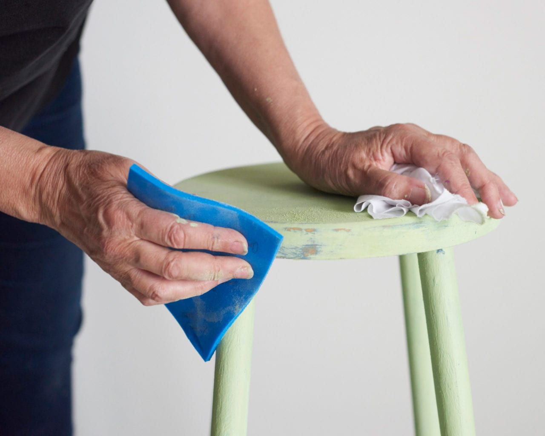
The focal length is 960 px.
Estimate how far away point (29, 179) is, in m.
0.713
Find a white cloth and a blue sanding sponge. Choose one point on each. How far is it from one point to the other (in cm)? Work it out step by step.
White cloth: at (431, 208), depth ≈ 71.5 cm
Blue sanding sponge: at (228, 294), depth ≈ 69.6 cm
Difference in the image plane ≈ 16.3 cm
Depth difference = 71.5 − 69.6 = 1.9 cm
Total distance = √(difference in the image plane² + depth difference²) = √(16.3² + 1.9²) = 16.4 cm
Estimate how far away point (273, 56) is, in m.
0.883
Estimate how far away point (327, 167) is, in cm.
80.0
